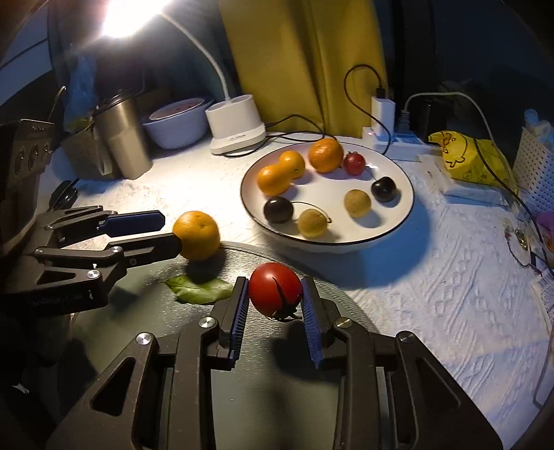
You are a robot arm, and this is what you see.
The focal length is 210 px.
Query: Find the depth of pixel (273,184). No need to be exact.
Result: Pixel (273,184) sits about 0.22 metres away.
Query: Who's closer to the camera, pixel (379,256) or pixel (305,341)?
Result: It looks like pixel (305,341) is nearer.
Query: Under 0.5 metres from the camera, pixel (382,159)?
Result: yes
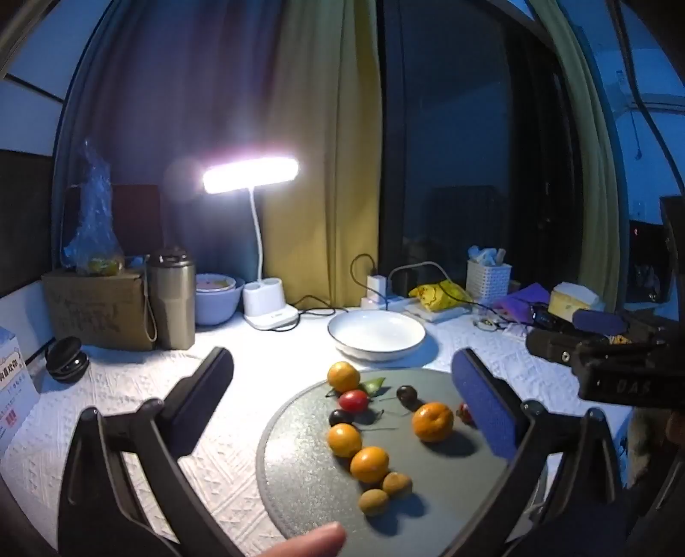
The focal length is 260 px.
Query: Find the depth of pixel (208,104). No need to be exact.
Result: Pixel (208,104) sits about 0.45 metres away.
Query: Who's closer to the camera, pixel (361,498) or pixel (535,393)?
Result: It looks like pixel (361,498) is nearer.
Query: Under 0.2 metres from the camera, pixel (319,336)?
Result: no
